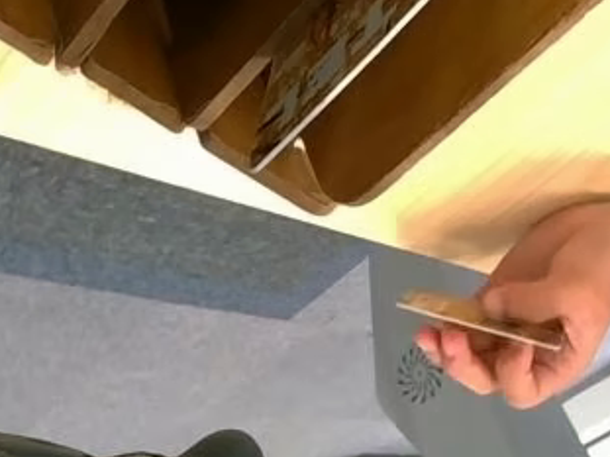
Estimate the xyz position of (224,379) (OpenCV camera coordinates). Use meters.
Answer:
(-0.229, 0.437, 2.457)

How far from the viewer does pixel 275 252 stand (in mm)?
1922

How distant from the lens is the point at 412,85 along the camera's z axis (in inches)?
5.60

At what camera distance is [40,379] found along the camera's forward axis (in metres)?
2.210

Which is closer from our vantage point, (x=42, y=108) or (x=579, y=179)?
(x=42, y=108)

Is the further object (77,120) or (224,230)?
(224,230)

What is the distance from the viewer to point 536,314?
16.40 inches

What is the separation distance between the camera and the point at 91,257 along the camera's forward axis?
178.1cm

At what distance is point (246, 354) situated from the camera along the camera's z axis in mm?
2357

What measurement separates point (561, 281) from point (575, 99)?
9.8 centimetres

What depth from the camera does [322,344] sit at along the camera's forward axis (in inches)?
95.36

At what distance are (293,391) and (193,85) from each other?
2.569 metres

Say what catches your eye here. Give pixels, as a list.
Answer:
- ID card [479,322]

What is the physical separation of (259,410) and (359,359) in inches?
15.77

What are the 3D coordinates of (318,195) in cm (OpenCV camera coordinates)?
(0.3, -0.6, 15.4)

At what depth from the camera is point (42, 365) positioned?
2.141 metres

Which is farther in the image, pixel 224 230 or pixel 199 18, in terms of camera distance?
pixel 224 230

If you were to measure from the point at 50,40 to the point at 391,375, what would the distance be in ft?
3.950
